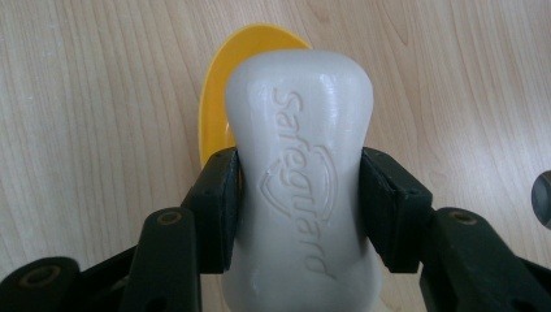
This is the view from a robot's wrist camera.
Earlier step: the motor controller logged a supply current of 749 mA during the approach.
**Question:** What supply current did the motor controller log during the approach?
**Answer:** It logged a supply current of 749 mA.

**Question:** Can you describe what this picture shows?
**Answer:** A white bar of Safeguard soap sits between two black gripper fingers, with a yellow-orange dish partly hidden behind it on a light wood-grain surface.

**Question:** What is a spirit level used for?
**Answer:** A spirit level is used to check whether a surface is perfectly horizontal or vertical.

**Question:** In this picture, how far from the camera is the yellow-orange dish seen at (x=212, y=111)?
**Answer:** 13.1 centimeters.

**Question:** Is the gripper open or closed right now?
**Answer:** The gripper is closed around the white bar of soap.

**Question:** distance camera pixel (x=138, y=271)
**Answer:** 5.2 centimeters.

**Question:** So how far away from us is pixel (x=529, y=131) in this picture?
**Answer:** 23.0 centimeters.

**Question:** Estimate the camera's range to pixel (x=307, y=282).
**Answer:** 8.0 centimeters.

